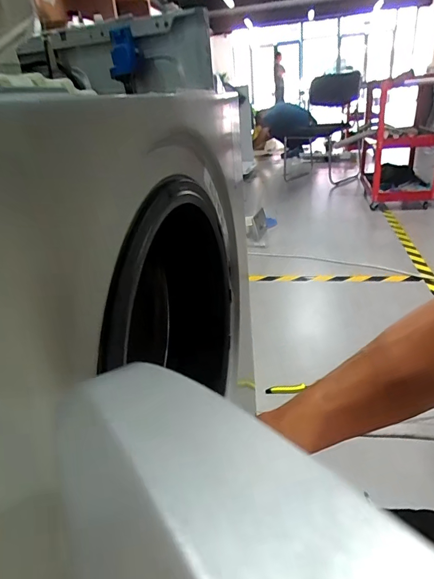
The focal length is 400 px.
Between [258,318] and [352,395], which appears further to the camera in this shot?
[258,318]

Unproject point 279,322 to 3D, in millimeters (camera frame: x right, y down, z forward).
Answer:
(211, 111, 1337)

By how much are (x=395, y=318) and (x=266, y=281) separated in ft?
1.666

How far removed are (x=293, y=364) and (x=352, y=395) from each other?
946mm

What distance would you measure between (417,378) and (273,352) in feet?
3.100

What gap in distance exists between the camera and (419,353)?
0.321 m

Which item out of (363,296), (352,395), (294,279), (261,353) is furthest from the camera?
(294,279)

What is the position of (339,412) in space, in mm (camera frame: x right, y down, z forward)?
(100, 100, 322)

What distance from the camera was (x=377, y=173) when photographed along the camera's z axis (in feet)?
7.322

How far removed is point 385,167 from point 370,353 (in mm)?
2435

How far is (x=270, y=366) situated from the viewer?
1224 mm

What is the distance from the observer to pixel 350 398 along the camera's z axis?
0.324m

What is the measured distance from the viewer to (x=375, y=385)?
1.054 ft

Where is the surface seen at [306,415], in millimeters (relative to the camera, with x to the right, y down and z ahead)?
(73, 103, 323)

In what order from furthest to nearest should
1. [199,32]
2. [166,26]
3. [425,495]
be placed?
[425,495], [199,32], [166,26]

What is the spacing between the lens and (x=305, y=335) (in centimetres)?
132.4

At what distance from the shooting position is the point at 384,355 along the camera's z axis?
1.082 feet

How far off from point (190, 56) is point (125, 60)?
0.117 metres

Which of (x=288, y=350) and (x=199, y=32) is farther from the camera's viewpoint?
(x=288, y=350)

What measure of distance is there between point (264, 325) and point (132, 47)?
3.067ft

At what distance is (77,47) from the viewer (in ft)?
1.935

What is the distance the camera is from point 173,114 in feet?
1.035
